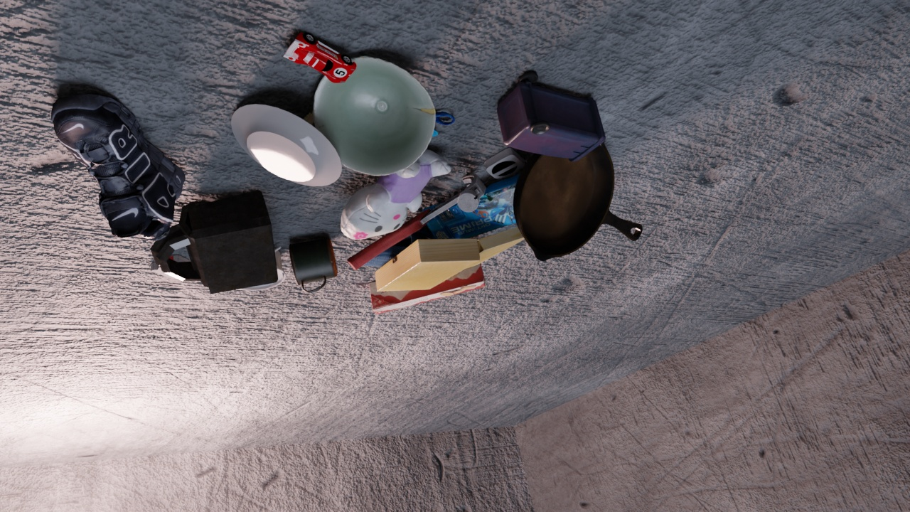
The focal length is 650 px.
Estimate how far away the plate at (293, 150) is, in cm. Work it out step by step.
Edge pixels: (231, 118), (341, 173)
Physical span ≈ 18.0 cm
Span in pixels = sqrt((341 - 231)^2 + (173 - 118)^2) = 123 px
Distance = focal length * physical span / span in pixels = 650 * 18.0 / 123 = 95.1 cm
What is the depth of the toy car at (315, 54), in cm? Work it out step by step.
Edge pixels: (292, 42), (352, 73)
Physical span ≈ 8.8 cm
Span in pixels = sqrt((352 - 292)^2 + (73 - 42)^2) = 68 px
Distance = focal length * physical span / span in pixels = 650 * 8.8 / 68 = 84.1 cm
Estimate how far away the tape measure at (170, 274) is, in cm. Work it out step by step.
Edge pixels: (150, 262), (183, 281)
Physical span ≈ 7.4 cm
Span in pixels = sqrt((183 - 150)^2 + (281 - 262)^2) = 38 px
Distance = focal length * physical span / span in pixels = 650 * 7.4 / 38 = 126.6 cm
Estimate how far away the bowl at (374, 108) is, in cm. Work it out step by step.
Edge pixels: (312, 114), (435, 114)
Physical span ≈ 17.7 cm
Span in pixels = 435 - 312 = 123 px
Distance = focal length * physical span / span in pixels = 650 * 17.7 / 123 = 93.5 cm
